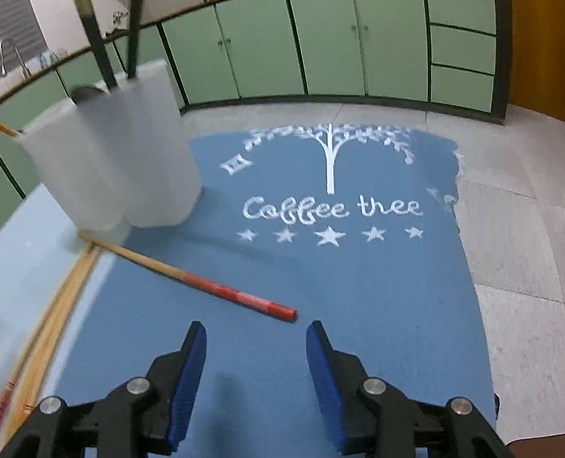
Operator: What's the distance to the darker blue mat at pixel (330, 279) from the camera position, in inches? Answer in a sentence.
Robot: Along the camera's viewing axis, the darker blue mat at pixel (330, 279) is 6.8 inches out.
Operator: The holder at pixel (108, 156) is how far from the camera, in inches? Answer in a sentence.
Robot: The range from the camera to the holder at pixel (108, 156) is 7.3 inches.
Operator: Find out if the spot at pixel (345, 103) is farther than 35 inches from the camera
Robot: yes
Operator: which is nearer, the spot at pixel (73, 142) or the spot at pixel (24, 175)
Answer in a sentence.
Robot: Of the spot at pixel (24, 175) and the spot at pixel (73, 142), the one nearer the lens is the spot at pixel (73, 142).
